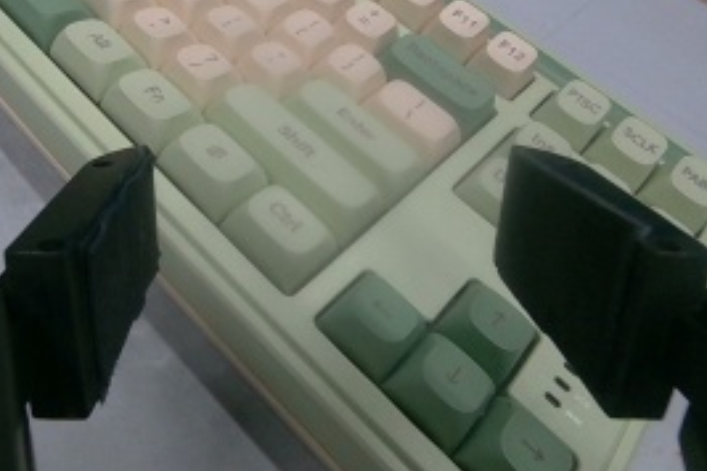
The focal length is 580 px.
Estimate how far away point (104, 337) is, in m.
0.075
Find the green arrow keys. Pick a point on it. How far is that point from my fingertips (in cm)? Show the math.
Where the fingertips would meet: at (327, 213), depth ≈ 11.2 cm
Green arrow keys: at (438, 350), depth ≈ 11.8 cm
Forward = object depth - fingertip depth = 11.8 - 11.2 = 0.6 cm
Right of the fingertips ≈ 2.3 cm
Down from the fingertips ≈ 2.9 cm
Total distance = sqrt(forward^2 + right^2 + down^2) = sqrt(0.6^2 + 2.3^2 + 2.9^2) = 3.7 cm
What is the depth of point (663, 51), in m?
0.298
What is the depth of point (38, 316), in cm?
6.9
